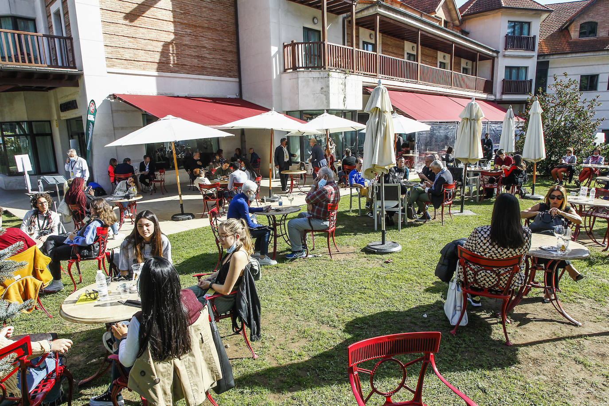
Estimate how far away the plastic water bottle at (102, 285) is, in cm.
316.8
